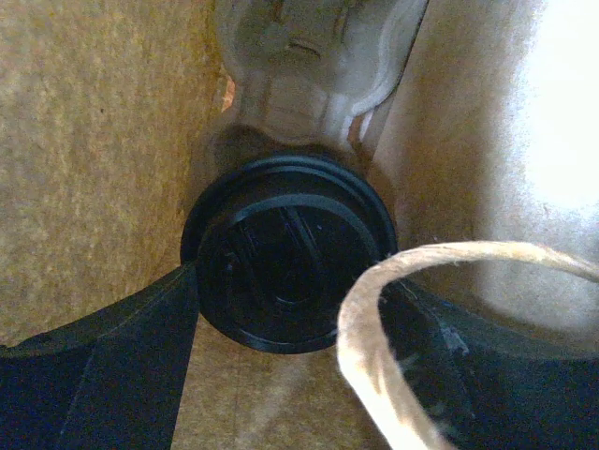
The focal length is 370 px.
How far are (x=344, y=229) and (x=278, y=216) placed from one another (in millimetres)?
24

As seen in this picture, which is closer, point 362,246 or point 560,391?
point 560,391

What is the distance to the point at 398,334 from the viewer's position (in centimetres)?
11.3

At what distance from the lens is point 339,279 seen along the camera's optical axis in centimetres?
13.7

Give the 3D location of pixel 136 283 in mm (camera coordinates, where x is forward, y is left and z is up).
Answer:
(174, 74, -26)

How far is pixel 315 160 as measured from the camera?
0.136 m

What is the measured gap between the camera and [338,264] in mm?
136

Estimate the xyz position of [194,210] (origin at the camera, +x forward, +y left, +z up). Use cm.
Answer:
(13.7, 3.7, 0.7)

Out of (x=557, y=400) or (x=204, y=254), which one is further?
(x=204, y=254)

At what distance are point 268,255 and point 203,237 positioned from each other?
0.024 m

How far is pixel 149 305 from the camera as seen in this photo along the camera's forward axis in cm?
9.5

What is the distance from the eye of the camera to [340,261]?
136 millimetres

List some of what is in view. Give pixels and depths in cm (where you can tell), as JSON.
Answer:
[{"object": "takeout coffee", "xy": [282, 247], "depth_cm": 13.6}, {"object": "paper bag", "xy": [84, 141]}]

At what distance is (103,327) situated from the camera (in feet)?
0.259

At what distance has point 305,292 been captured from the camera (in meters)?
0.137

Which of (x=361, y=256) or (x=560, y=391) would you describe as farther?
(x=361, y=256)

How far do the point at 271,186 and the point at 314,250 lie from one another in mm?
28

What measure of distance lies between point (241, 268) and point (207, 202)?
0.091 ft
